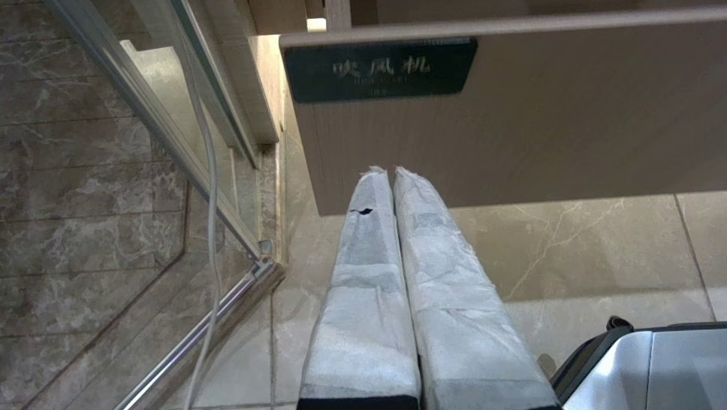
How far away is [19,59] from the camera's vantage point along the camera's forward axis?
73.5 cm

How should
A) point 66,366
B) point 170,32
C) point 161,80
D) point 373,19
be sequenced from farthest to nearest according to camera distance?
point 66,366 > point 373,19 > point 170,32 > point 161,80

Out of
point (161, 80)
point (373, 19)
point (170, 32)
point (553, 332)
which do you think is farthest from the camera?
point (553, 332)

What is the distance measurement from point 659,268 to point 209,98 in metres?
0.627

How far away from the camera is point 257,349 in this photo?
1.996 ft

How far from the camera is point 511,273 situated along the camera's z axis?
66.8 cm

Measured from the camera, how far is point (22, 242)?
24.53 inches

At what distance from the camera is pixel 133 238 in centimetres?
63.4

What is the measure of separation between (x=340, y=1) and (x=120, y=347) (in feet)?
1.600

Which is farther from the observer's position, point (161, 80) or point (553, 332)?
point (553, 332)

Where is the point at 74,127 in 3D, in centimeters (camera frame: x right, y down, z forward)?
(-43.1, -11.4, 69.7)

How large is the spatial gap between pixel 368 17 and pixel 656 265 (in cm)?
52.1

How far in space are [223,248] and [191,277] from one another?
0.071m

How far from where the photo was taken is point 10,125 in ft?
2.274

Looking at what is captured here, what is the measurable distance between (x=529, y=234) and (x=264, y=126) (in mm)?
398

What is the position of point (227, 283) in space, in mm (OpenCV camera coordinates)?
(-174, 102, 602)

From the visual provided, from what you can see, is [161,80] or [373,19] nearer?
[161,80]

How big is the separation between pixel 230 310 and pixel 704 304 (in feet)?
2.061

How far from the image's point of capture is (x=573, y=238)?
689 millimetres

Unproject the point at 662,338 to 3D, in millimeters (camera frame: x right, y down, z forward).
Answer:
(231, 104, 379)

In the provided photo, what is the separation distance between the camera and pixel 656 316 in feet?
2.078

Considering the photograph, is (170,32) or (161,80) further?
(170,32)

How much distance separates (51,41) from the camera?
0.747 meters
